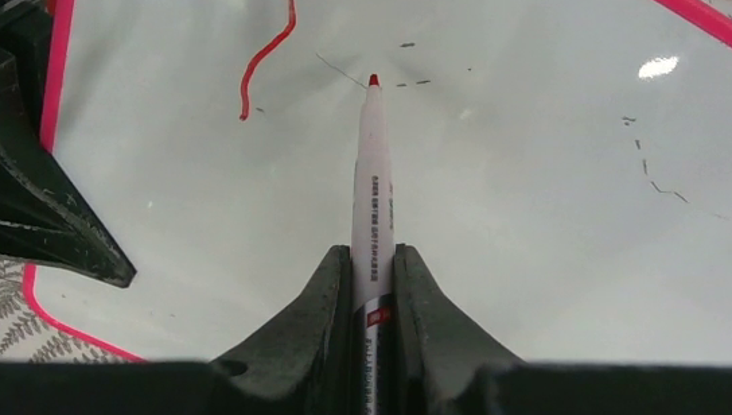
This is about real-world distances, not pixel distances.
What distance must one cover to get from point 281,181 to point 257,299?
0.246ft

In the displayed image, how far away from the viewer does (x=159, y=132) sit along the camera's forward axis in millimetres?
224

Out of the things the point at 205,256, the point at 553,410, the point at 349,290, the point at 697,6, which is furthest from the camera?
the point at 205,256

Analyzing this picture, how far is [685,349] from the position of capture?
0.25 m

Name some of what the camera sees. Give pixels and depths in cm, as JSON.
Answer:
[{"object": "white marker", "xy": [370, 194], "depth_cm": 12.9}]

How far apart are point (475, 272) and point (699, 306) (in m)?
0.09

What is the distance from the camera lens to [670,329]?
24.1cm

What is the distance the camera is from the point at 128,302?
0.30 metres

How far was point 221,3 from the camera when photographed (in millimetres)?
185

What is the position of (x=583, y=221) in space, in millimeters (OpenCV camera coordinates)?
(81, 5, 214)

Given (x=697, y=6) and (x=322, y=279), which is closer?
(x=322, y=279)

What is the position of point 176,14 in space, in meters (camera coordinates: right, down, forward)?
(-0.063, -0.064, 0.191)

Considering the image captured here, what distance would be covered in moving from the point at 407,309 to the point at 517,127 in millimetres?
115

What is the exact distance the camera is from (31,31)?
0.722ft

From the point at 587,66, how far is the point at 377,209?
3.72 inches

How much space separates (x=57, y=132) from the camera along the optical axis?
23.3 cm

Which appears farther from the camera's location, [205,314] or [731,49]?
[205,314]

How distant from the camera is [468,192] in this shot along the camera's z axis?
0.705 ft
